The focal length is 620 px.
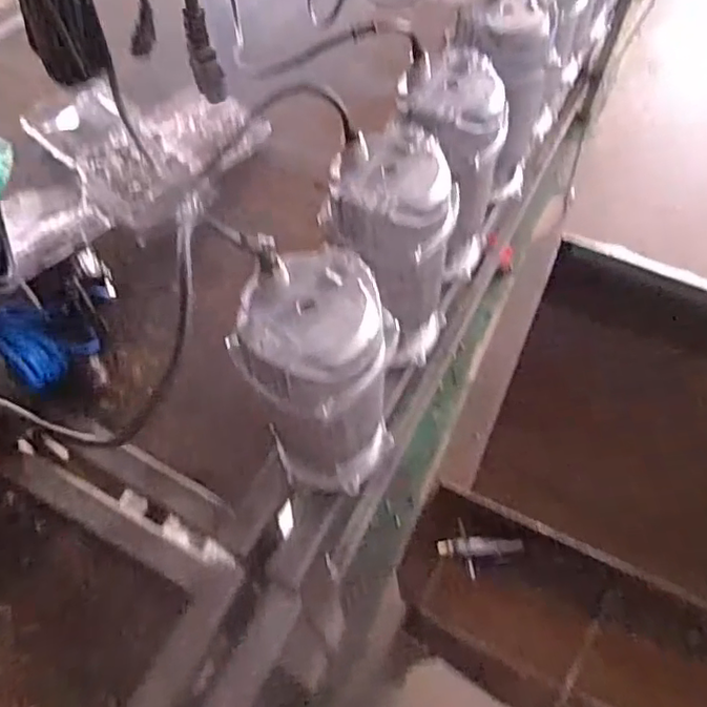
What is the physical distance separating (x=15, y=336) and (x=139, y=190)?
289 mm

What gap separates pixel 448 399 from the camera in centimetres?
167.4

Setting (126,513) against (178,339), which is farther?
(178,339)

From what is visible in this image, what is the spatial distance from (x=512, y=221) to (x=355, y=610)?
1.05 m

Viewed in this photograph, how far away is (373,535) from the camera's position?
1.36 m

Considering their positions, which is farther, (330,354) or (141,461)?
(141,461)

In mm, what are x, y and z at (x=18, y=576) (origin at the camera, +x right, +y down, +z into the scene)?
(-353, 226, 722)

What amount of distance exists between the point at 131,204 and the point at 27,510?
1.430 ft

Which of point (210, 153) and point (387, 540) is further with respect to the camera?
point (387, 540)

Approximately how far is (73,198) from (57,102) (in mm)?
280

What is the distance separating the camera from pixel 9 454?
75.2cm

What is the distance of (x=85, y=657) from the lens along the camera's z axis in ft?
2.28

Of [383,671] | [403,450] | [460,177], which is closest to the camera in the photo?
[460,177]

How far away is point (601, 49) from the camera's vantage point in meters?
1.97

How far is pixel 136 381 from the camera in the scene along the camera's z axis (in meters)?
0.82

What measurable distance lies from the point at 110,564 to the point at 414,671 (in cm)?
78.8

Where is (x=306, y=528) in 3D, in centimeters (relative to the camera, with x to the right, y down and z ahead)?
(-5.1, 18.8, 74.0)

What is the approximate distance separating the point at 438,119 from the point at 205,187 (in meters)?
0.46

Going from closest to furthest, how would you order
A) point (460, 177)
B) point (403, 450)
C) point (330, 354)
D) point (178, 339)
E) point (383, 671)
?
1. point (330, 354)
2. point (460, 177)
3. point (178, 339)
4. point (383, 671)
5. point (403, 450)

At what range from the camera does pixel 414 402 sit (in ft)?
5.06

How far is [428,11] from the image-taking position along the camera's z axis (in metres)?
1.08

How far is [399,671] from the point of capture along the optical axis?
4.281ft

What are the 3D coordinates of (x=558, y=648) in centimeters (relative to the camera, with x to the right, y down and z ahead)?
(21.9, 30.3, 70.8)
